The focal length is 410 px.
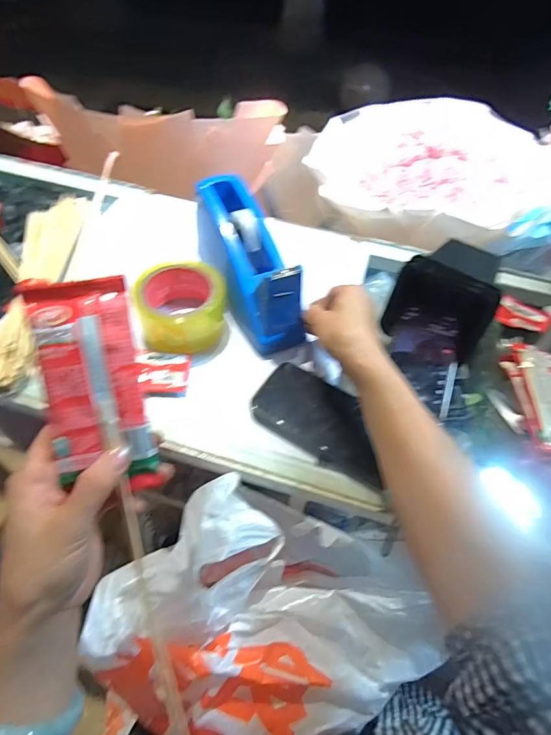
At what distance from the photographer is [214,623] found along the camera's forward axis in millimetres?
385

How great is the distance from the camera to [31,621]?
0.24 m

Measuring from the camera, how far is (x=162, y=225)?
0.65m

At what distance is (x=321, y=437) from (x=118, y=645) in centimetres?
27.5

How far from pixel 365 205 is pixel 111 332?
0.61 metres

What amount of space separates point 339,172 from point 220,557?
74.6cm

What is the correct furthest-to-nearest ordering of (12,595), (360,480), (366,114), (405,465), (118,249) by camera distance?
1. (366,114)
2. (118,249)
3. (360,480)
4. (405,465)
5. (12,595)

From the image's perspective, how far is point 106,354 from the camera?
0.839 ft

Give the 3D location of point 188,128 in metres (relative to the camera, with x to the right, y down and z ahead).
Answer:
(-0.166, -0.456, 0.785)

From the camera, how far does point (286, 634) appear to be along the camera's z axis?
400mm

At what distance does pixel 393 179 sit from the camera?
792 mm

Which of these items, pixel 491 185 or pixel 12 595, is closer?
pixel 12 595

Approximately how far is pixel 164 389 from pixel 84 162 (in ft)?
2.33

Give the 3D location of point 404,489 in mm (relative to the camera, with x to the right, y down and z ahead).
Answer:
(101, 96, 324)

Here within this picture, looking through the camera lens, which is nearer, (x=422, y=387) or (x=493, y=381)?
(x=422, y=387)

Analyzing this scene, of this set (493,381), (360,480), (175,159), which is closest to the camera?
(360,480)

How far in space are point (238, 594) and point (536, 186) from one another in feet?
3.46

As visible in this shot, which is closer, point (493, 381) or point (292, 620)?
point (292, 620)

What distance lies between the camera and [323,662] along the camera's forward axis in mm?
393

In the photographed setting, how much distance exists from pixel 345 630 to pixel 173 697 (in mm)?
169

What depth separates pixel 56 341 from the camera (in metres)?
0.25

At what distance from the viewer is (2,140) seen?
4.103ft

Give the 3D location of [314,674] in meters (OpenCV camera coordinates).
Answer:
(0.035, 0.280, 0.377)
